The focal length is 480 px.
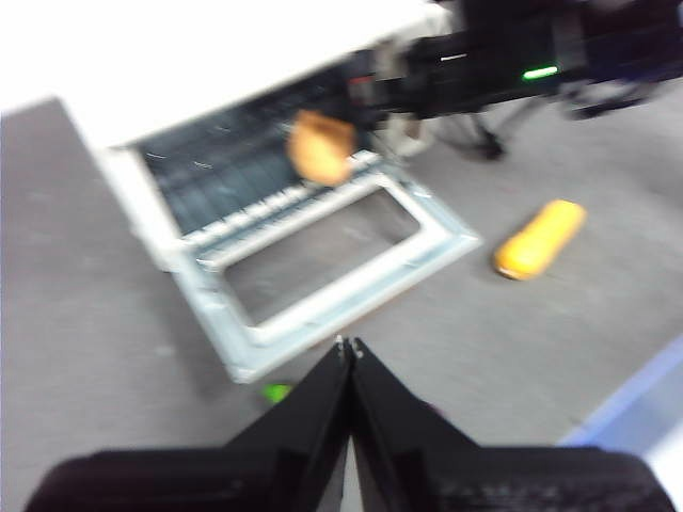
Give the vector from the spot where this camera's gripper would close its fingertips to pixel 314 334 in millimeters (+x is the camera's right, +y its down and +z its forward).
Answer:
(-35, 44, 337)

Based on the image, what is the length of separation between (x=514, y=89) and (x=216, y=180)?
36.3cm

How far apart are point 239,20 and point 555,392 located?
0.47m

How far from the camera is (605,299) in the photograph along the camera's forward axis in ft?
1.72

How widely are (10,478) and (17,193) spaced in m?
0.36

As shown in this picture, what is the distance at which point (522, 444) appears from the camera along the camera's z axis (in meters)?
0.44

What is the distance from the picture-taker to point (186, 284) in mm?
496

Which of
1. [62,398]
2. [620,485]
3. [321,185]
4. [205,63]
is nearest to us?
[620,485]

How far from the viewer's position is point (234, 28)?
18.33 inches

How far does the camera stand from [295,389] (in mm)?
99

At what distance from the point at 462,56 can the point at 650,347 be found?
35.3 cm

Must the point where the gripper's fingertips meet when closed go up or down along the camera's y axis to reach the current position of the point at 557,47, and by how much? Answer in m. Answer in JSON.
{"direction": "up", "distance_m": 0.164}

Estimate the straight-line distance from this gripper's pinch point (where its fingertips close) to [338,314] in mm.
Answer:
351

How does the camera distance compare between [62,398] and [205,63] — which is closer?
[205,63]

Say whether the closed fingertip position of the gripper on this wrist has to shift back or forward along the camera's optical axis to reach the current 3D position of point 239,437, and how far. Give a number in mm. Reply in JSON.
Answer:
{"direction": "back", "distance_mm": 42}

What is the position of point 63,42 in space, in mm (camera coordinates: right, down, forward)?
(-266, -200, 451)

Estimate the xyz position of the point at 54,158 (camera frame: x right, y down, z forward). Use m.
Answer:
(-0.396, -0.132, 0.655)

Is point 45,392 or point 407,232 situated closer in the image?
point 45,392

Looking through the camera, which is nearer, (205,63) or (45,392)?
(205,63)

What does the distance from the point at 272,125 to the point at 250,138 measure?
1.38 inches

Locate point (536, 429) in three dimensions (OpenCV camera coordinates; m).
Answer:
(0.172, 0.159, 0.448)

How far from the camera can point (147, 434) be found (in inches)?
17.67

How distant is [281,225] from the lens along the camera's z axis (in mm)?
536

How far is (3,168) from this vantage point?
647mm

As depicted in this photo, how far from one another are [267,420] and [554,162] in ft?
2.12

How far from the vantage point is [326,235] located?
1.905 feet

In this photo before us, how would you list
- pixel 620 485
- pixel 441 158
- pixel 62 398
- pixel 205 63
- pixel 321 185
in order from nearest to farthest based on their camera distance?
1. pixel 620 485
2. pixel 205 63
3. pixel 62 398
4. pixel 321 185
5. pixel 441 158
